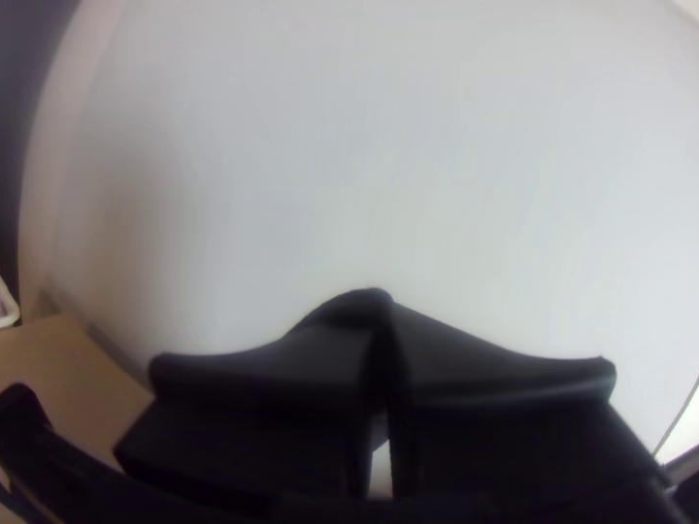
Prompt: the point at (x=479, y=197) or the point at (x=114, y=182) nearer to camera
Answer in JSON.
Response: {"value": "point at (x=479, y=197)"}

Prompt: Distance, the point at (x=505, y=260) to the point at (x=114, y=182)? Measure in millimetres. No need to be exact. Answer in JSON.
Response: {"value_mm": 921}

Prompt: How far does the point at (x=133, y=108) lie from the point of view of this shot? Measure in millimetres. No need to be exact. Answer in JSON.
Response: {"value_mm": 662}

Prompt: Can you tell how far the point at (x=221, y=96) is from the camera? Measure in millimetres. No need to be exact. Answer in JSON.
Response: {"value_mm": 591}

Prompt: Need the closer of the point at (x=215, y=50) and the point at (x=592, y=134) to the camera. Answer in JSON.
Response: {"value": "point at (x=592, y=134)"}

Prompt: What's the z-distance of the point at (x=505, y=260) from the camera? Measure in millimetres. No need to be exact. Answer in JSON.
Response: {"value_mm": 504}

